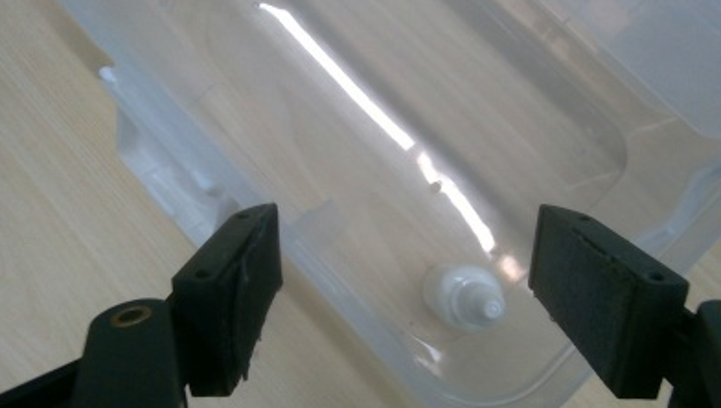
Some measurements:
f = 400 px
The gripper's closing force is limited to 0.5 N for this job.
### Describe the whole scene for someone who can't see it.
A clear plastic container sits on a pale wood-grain surface, with a small whitish object with a pointed top inside it. Two black gripper fingers reach in from the lower left and right of the view. Bright light reflects off the plastic.

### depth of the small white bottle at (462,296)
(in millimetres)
~196 millimetres.

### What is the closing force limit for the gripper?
0.5 N

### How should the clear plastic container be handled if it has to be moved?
Keep it level and grip gently.

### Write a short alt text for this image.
Two black gripper fingers are above a clear plastic container on a light wooden surface.

